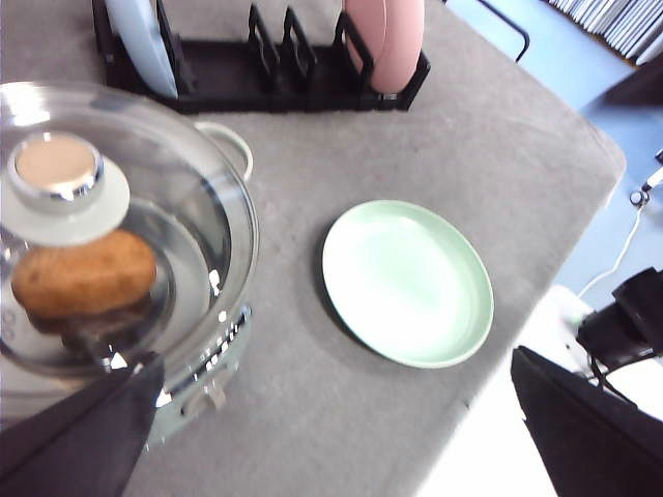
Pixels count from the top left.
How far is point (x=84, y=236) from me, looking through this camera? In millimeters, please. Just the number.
272
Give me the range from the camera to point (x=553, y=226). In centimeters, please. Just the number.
67.9
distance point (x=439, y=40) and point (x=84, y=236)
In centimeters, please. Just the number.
76.8
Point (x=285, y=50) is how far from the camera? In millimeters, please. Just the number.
672
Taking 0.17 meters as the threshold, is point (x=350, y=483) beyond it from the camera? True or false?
True.
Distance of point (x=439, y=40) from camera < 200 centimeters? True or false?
True.
